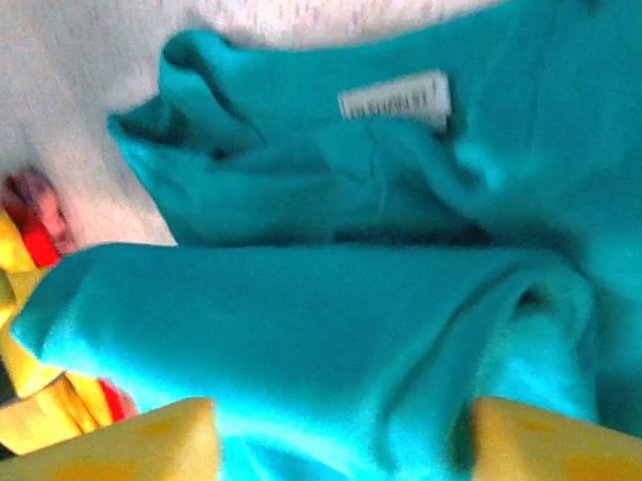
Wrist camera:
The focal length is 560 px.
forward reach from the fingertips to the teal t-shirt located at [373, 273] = 4 centimetres
